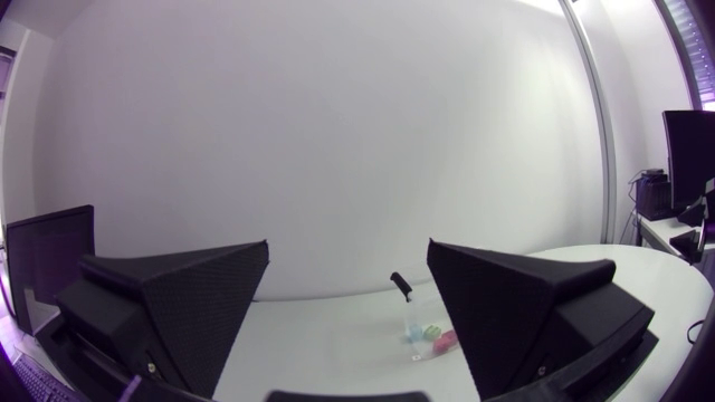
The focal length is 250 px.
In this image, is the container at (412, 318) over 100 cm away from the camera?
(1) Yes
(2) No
(2)
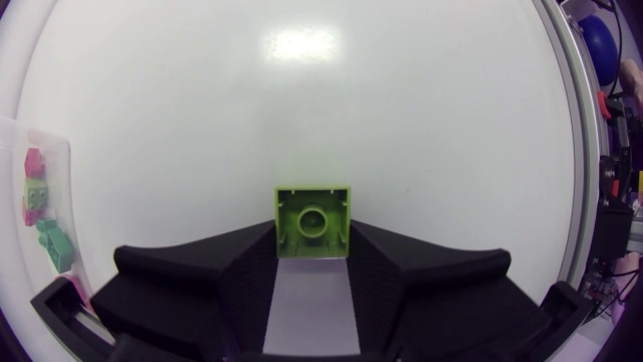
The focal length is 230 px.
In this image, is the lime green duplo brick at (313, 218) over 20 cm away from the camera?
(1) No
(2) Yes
(1)
